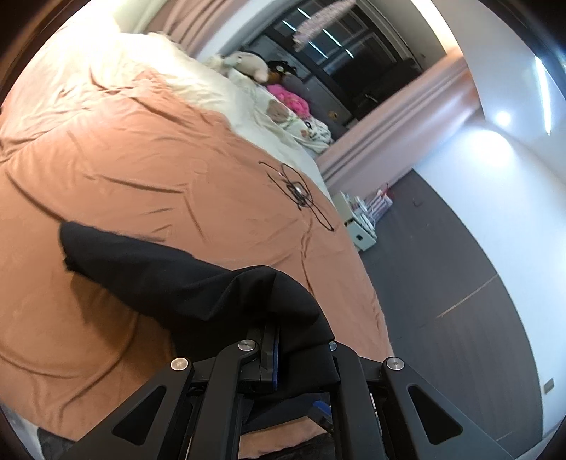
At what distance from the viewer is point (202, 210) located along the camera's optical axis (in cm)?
41.1

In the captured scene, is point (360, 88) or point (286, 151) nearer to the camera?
point (286, 151)

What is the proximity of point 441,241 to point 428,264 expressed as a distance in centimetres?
19.9

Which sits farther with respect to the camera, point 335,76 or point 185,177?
point 335,76

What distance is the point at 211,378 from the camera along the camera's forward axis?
6.0cm

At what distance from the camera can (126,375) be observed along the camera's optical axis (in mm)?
164

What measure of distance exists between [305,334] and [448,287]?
1602 millimetres

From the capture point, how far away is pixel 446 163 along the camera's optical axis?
1372 mm

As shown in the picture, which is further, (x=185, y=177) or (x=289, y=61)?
(x=289, y=61)

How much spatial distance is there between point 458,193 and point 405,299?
3.121 ft

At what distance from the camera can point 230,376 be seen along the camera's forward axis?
0.06 m

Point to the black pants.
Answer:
[177, 280]

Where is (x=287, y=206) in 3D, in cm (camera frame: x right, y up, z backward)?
(1.5, 12.4, -69.2)

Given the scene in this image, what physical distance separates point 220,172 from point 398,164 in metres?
1.55

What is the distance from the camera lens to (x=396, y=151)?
1411 millimetres

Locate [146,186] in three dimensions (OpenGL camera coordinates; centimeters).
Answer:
(-24.8, 10.7, -32.9)

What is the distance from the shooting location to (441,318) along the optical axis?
114.5cm

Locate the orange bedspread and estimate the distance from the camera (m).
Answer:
(142, 159), 0.343 m

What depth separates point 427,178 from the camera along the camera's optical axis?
1502 millimetres
